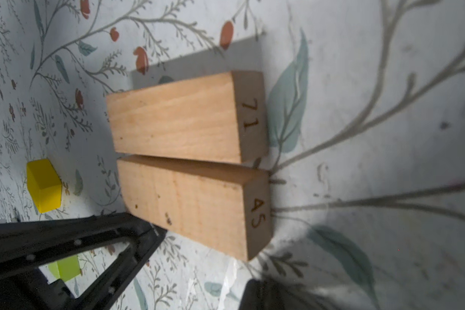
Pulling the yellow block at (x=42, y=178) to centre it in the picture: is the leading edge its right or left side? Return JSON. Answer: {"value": "right"}
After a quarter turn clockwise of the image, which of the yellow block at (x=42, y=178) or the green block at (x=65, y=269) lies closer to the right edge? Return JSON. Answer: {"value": "the yellow block"}
